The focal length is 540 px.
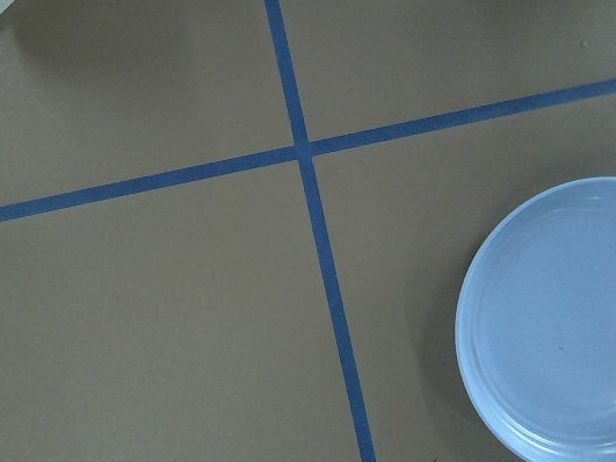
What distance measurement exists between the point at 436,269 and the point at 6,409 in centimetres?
31.1

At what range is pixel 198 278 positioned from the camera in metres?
0.368

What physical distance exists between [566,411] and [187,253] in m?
0.284

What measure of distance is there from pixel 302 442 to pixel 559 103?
29.5 centimetres

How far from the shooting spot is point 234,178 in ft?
1.208

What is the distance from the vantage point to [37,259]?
364 mm

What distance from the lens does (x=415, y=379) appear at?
0.377 meters

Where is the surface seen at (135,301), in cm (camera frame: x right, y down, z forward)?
(-11.8, 4.8, 36.7)

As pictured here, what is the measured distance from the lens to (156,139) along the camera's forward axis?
366 millimetres

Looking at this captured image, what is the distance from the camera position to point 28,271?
364 millimetres

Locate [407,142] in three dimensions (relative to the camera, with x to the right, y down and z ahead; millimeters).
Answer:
(69, -61, 373)

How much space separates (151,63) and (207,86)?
0.133 feet

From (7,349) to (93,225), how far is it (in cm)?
10.3

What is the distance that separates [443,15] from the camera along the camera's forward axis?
372mm

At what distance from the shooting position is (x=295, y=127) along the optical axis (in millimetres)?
369

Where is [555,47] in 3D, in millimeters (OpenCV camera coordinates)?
(171, -127, 376)

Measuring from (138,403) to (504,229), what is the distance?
274 mm

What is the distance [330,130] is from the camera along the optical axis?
371 mm
